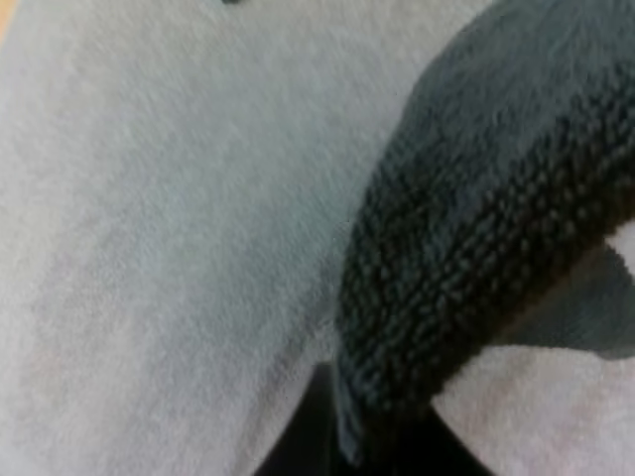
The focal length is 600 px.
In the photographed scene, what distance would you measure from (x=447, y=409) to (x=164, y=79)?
32.3cm

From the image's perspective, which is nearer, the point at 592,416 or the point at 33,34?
the point at 592,416

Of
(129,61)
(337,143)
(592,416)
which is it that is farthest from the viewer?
(129,61)

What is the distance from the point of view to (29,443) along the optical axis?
0.540 m

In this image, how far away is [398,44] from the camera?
40.4 cm

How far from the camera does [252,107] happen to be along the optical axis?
44.6 centimetres

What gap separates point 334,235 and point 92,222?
0.214m

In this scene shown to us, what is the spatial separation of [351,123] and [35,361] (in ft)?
1.146

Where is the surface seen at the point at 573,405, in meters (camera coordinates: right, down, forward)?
(0.150, 0.096, 0.374)

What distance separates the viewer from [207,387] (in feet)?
1.544

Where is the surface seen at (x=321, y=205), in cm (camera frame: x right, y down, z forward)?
(-0.6, -3.1, 42.9)

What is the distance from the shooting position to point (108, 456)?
20.03 inches

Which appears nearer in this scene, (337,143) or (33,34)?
(337,143)

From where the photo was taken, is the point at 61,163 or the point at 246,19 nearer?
the point at 246,19

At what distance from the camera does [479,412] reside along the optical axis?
0.395 metres

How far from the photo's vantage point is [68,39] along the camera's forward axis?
0.504m

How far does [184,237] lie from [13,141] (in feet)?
0.631

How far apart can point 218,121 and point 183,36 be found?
0.073 meters

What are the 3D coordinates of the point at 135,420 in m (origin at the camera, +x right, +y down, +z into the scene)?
(-0.159, 0.141, 0.497)

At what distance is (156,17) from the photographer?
47.3 cm

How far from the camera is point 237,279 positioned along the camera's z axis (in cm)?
45.6

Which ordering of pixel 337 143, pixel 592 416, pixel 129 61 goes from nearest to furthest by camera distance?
pixel 592 416 → pixel 337 143 → pixel 129 61

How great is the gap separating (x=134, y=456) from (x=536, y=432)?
1.040ft
